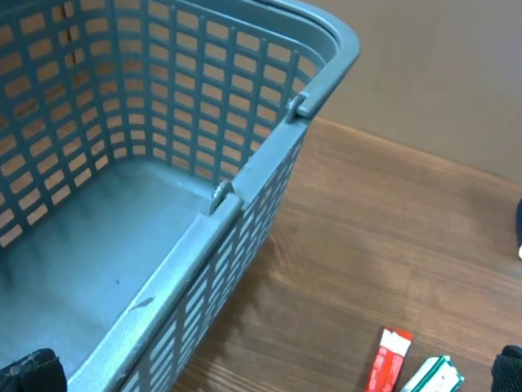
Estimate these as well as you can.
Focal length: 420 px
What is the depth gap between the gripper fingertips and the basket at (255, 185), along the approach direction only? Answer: 0.133 m.
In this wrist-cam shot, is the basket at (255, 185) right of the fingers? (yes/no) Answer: no
